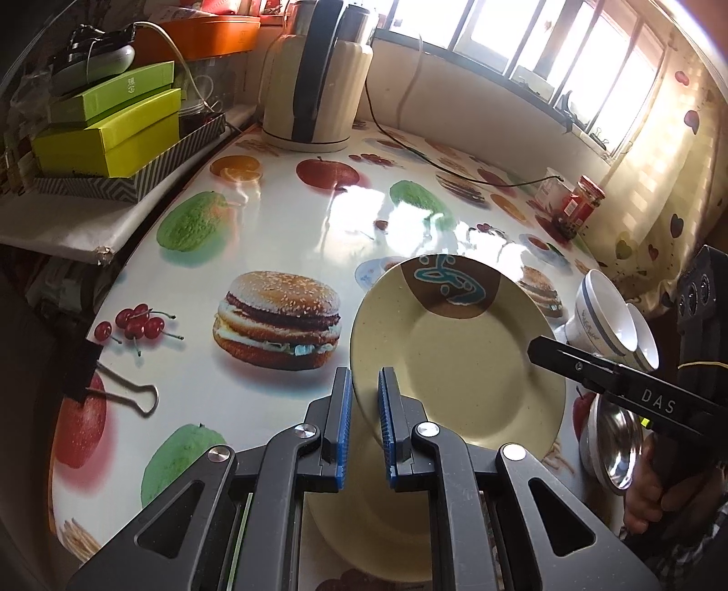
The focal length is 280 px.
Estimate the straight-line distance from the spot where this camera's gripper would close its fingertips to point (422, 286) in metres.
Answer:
0.069

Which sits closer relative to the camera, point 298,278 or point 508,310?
point 508,310

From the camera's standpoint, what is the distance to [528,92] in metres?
0.406

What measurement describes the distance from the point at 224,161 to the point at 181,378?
0.921ft

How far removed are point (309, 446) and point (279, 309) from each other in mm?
142

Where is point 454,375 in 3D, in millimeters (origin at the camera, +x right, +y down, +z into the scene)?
(51, 39, 148)

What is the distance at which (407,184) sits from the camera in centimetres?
36.2

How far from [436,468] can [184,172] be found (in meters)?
0.414

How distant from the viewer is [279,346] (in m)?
0.186

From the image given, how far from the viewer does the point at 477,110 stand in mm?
470

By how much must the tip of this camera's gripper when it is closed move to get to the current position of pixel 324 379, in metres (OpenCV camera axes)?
(-0.025, 0.014, 0.051)

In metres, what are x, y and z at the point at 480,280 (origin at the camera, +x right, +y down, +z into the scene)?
(0.079, -0.017, 0.177)

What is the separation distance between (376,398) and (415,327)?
0.174 feet

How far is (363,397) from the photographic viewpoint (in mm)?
119

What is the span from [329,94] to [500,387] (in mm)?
376

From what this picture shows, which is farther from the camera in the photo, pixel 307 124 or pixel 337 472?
pixel 307 124

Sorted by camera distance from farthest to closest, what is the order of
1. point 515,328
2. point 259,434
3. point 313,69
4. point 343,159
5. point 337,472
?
point 343,159
point 313,69
point 515,328
point 259,434
point 337,472

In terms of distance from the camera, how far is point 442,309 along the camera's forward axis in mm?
168

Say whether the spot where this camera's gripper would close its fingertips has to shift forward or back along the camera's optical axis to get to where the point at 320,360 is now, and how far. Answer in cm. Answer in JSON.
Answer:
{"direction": "forward", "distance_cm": 5.7}

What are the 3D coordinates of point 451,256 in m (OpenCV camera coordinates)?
(0.058, -0.032, 0.175)

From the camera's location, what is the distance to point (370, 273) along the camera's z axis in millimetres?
246

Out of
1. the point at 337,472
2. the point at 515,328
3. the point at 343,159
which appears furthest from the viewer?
the point at 343,159

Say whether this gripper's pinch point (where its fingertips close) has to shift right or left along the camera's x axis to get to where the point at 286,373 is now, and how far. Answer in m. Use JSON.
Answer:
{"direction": "left", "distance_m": 0.050}

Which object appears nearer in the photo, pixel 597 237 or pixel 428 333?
pixel 428 333

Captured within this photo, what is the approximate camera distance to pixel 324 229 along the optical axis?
263mm

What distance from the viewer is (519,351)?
0.539 ft

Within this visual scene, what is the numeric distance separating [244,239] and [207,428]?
163 mm
